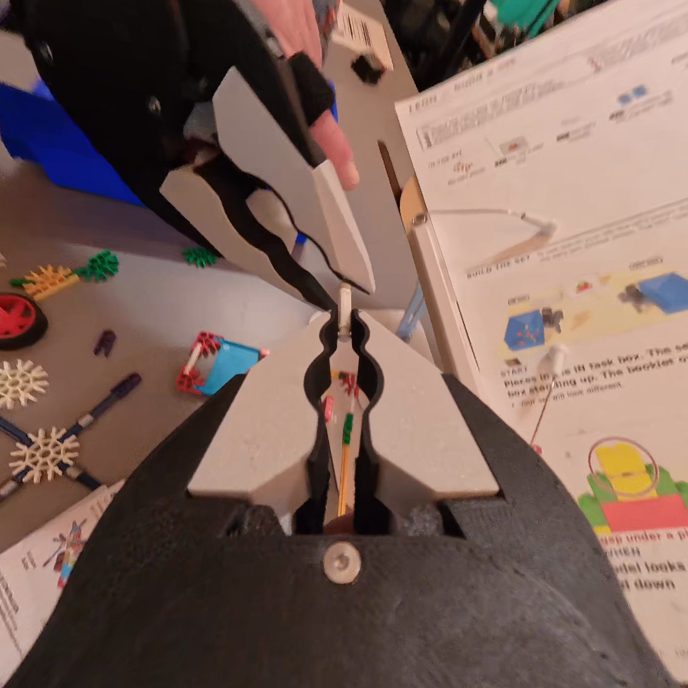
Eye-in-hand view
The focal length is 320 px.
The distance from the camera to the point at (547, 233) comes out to 0.22 m.
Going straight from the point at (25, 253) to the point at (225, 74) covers 0.30 m.
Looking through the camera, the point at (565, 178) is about 0.23 m away.
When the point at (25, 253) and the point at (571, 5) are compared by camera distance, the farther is the point at (571, 5).
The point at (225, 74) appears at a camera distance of 0.11 m.
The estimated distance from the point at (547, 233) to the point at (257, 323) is 0.28 m.
